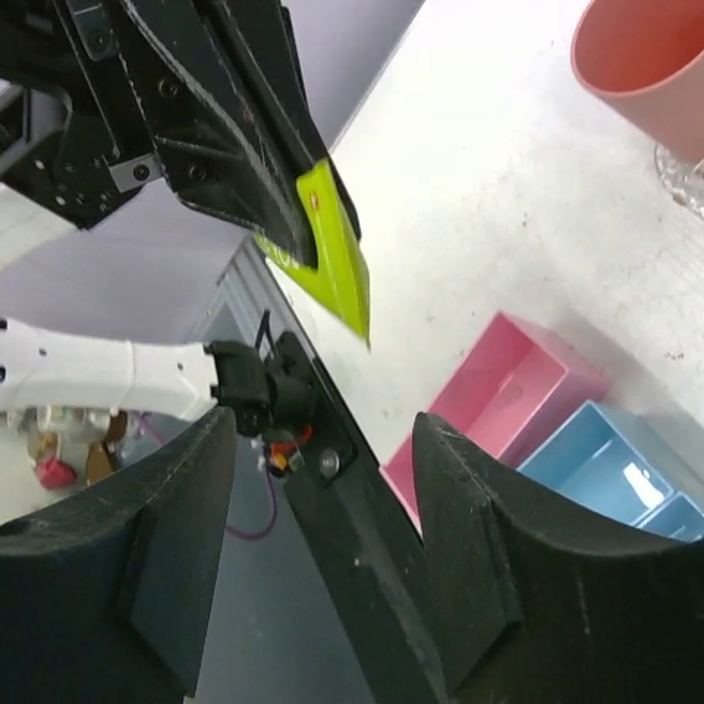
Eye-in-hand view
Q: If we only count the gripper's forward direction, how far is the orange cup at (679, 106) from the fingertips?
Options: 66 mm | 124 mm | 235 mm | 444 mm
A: 235 mm
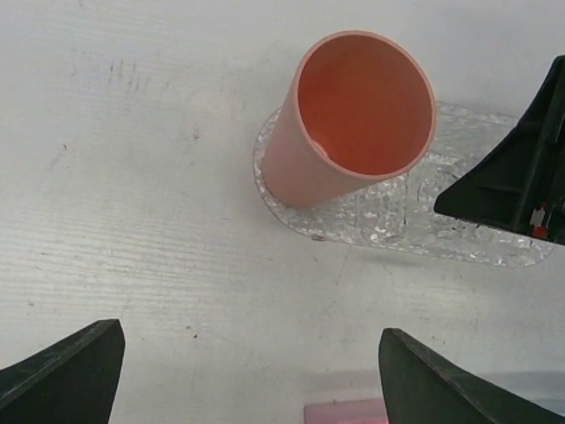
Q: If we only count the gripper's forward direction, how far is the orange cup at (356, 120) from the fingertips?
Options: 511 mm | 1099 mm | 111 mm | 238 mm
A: 238 mm
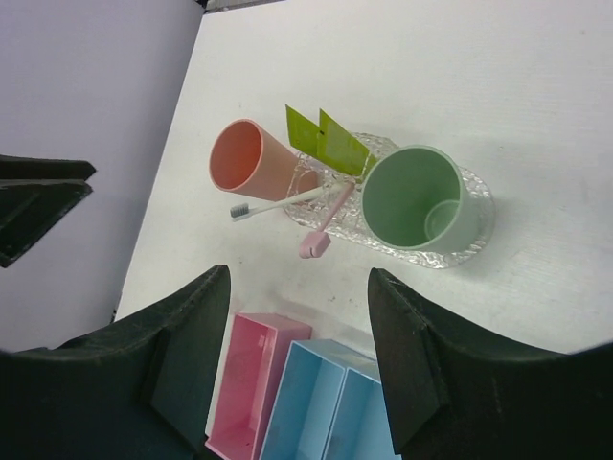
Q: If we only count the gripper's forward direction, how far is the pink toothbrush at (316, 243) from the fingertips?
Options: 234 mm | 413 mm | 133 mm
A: 133 mm
